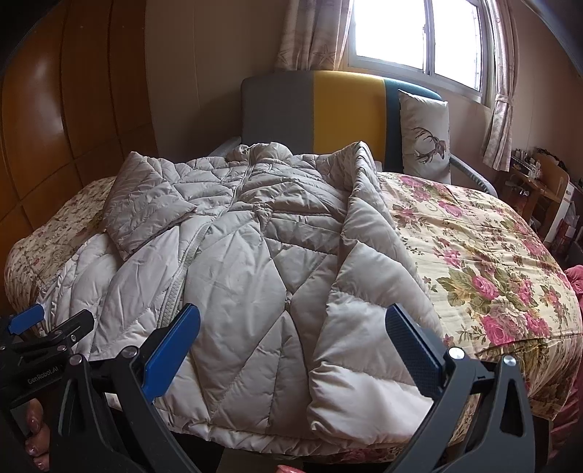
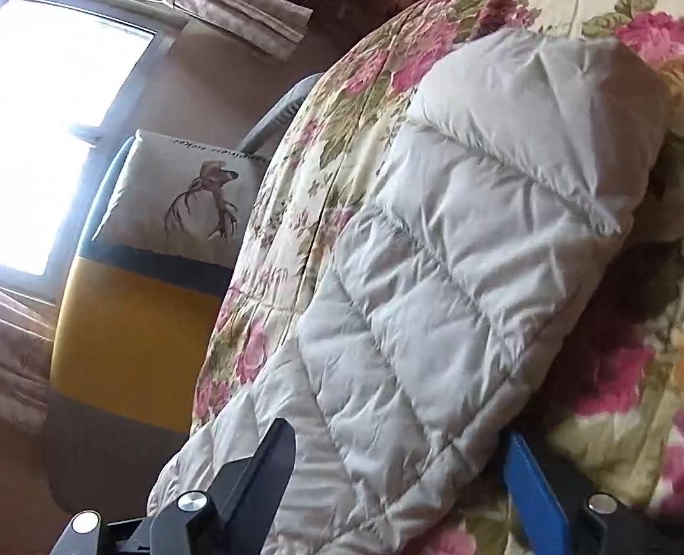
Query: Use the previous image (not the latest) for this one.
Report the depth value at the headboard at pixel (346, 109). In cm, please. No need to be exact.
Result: 95 centimetres
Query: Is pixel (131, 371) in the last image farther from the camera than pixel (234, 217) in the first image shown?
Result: Yes
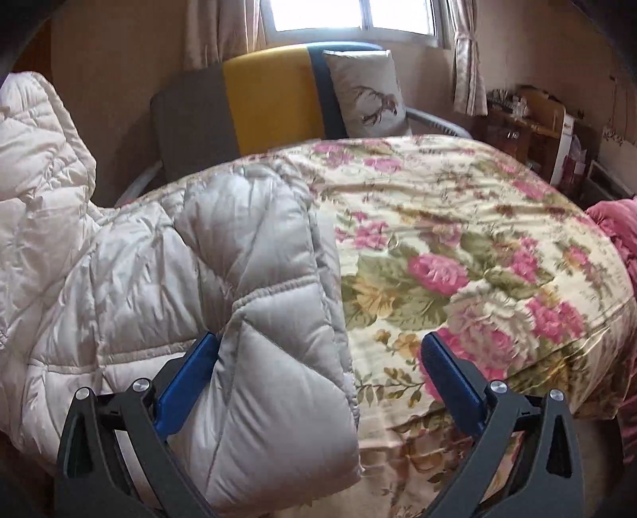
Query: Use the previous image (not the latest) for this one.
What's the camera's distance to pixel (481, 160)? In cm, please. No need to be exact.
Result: 11 centimetres
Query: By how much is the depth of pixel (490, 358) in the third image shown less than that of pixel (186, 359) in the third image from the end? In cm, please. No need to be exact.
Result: 2 centimetres
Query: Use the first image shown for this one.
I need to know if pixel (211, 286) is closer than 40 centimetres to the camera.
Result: Yes
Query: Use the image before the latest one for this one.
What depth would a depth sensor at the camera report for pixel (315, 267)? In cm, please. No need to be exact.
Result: 28 centimetres
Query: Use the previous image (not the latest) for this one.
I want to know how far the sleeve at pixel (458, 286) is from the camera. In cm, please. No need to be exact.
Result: 11 centimetres
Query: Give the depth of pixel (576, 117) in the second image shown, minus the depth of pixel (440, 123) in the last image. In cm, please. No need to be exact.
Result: -65 centimetres
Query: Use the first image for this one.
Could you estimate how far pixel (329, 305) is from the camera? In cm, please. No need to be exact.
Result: 12 centimetres
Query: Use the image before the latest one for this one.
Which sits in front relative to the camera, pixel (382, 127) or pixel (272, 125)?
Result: Pixel (382, 127)
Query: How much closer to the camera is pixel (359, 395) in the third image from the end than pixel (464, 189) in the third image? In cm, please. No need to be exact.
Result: 22 centimetres
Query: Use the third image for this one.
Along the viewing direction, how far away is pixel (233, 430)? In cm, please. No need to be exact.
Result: 7 centimetres
